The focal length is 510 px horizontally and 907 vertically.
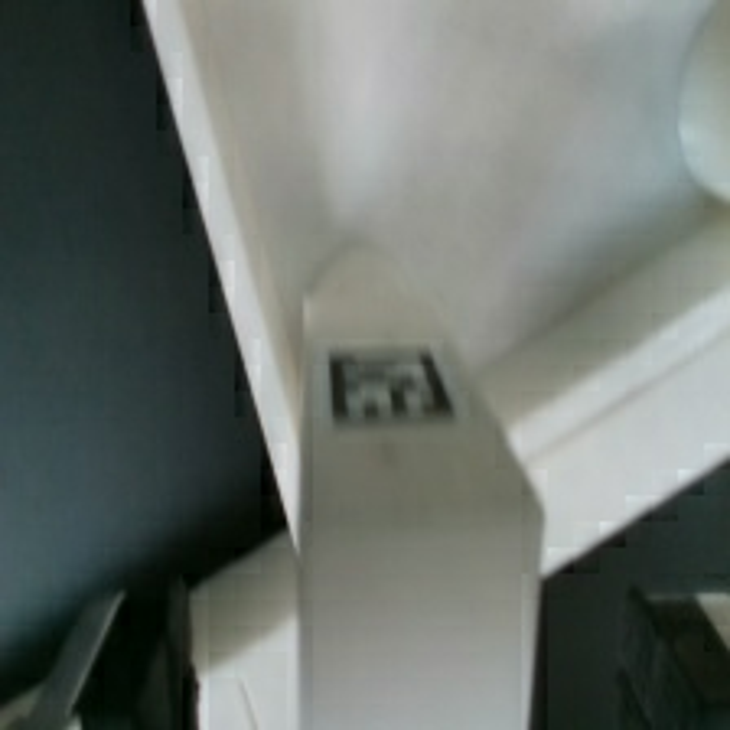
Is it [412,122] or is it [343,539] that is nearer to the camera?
[343,539]

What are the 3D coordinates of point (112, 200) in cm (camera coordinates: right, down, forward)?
(-7.0, -2.4, 13.9)

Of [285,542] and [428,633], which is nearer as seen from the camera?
[428,633]

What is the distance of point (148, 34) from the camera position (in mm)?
133

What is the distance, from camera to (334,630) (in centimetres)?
6.6

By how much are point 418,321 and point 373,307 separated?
0.012 metres

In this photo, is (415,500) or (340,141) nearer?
(415,500)

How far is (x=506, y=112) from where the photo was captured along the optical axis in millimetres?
145

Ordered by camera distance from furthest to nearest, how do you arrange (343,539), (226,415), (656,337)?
(226,415) > (656,337) > (343,539)

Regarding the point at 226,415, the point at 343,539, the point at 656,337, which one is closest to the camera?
the point at 343,539

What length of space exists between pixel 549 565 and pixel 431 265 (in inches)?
2.25

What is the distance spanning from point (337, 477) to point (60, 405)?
114mm

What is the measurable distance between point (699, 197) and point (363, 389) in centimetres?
12.2

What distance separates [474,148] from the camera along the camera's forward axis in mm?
146

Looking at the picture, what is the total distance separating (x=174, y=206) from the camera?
14.1cm

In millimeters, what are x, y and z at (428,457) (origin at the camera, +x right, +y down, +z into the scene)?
(8, 8, 74)

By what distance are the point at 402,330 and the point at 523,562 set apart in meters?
0.049

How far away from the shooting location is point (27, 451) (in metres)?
0.150

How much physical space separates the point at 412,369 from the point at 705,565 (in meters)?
0.147

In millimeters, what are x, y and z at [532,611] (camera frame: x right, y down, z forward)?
(22, 19, 69)

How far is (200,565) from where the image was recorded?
16.2 cm

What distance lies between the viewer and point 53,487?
0.152m

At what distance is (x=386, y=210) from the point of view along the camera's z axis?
5.77 inches
